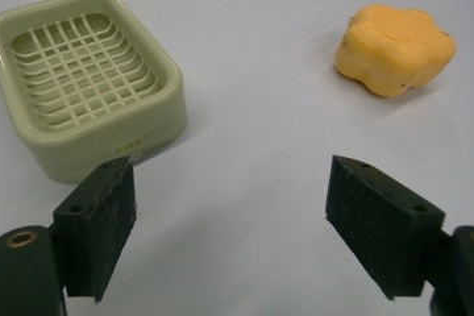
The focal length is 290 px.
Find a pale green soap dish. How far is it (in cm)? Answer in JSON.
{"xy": [90, 77], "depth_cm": 17.0}
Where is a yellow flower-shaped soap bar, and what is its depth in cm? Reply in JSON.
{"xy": [395, 50], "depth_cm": 16.6}
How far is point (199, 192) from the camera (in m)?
0.148
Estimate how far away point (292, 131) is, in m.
0.172
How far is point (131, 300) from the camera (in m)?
0.120
